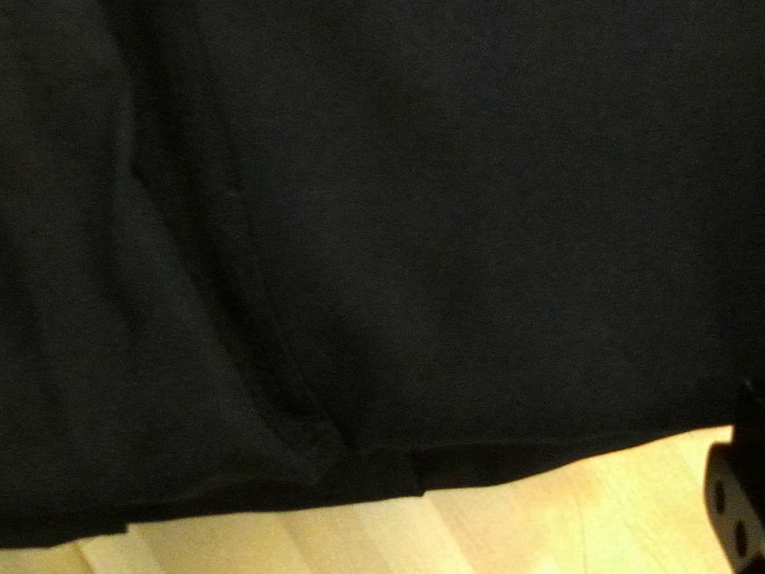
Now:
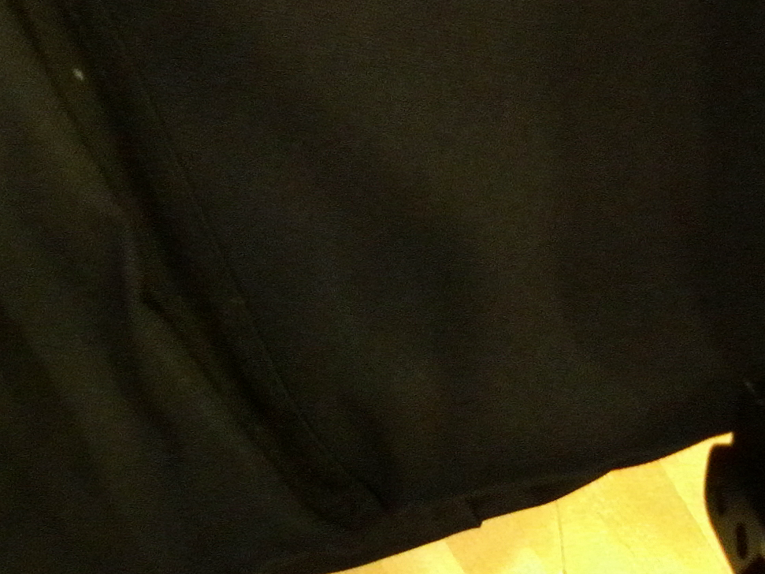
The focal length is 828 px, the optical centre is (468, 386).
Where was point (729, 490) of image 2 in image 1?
on the gripper
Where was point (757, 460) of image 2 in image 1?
on the gripper
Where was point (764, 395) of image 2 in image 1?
on the gripper
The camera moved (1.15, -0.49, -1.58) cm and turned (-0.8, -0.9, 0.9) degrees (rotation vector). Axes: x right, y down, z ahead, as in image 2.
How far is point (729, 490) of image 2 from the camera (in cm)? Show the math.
Match in image 1: it moves with the camera, so can't triangulate
Depth: about 14.0 cm
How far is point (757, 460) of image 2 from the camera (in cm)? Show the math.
Match in image 1: it moves with the camera, so can't triangulate
Depth: about 14.2 cm
